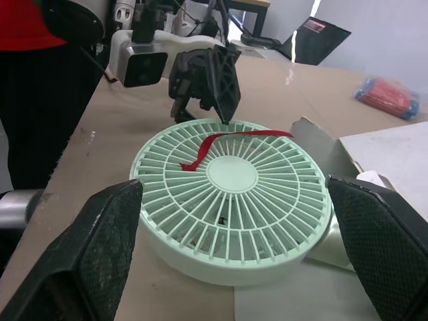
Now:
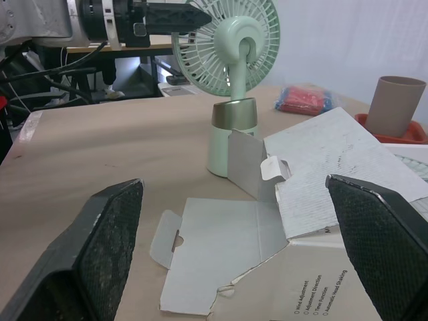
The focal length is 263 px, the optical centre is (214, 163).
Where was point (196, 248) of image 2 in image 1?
hidden
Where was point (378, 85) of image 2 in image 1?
out of view
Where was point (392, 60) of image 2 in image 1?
out of view
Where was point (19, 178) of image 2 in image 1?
[114, 100]
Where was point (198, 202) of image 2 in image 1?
hidden
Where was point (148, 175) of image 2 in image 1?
hidden
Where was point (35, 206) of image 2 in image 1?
[129, 128]
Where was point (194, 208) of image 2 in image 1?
hidden
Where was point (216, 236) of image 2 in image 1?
hidden
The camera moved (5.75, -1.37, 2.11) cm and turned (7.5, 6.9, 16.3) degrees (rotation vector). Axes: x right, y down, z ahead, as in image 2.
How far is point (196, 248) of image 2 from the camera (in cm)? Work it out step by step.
Same point in image 1: hidden, so can't triangulate
Depth: about 25.2 cm
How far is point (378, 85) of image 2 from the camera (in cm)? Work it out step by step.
Same point in image 1: out of view, so can't triangulate
Depth: about 45.3 cm
